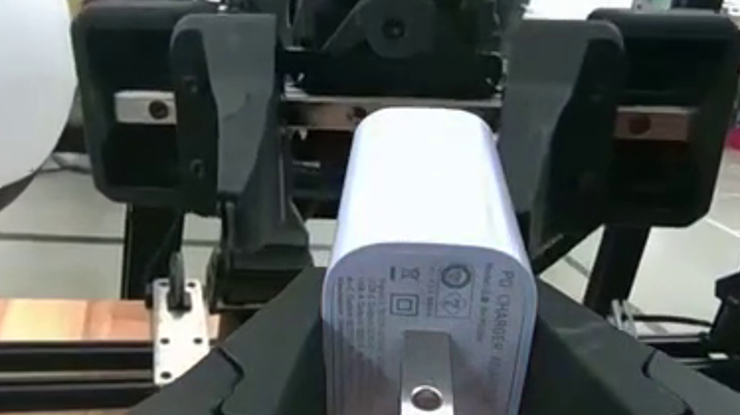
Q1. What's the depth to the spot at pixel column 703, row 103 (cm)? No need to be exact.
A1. Looks like 17 centimeters.

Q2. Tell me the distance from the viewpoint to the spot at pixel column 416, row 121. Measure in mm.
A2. I'd say 116 millimeters.

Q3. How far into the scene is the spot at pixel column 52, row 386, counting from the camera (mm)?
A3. About 526 millimeters from the camera.

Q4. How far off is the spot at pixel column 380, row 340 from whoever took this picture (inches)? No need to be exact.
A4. Depth: 3 inches.

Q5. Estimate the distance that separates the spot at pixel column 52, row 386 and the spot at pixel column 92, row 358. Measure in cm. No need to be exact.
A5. ~5 centimeters

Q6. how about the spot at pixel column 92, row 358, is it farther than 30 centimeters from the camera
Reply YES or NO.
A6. YES

